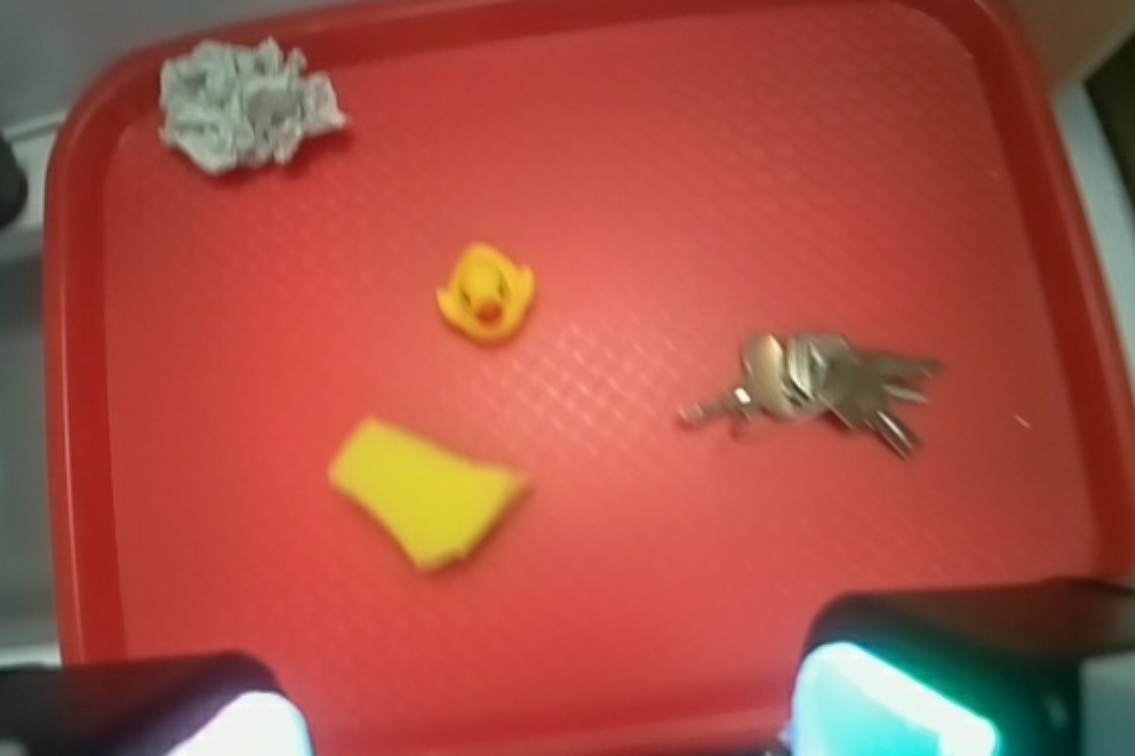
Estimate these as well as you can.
[INFO] the glossy yellow rubber duck located at x=485, y=288 breadth: 3.1 cm.
[INFO] the crumpled grey-white paper wad located at x=246, y=106 width: 4.6 cm.
[INFO] distance camera to the rectangular yellow sponge located at x=424, y=493: 22.4 cm.
[INFO] measured distance the rectangular yellow sponge located at x=424, y=493 to the crumpled grey-white paper wad located at x=246, y=106: 15.6 cm.
[INFO] the glossy yellow rubber duck located at x=485, y=288–the bright red plastic tray located at x=754, y=167 distance: 12.1 cm.
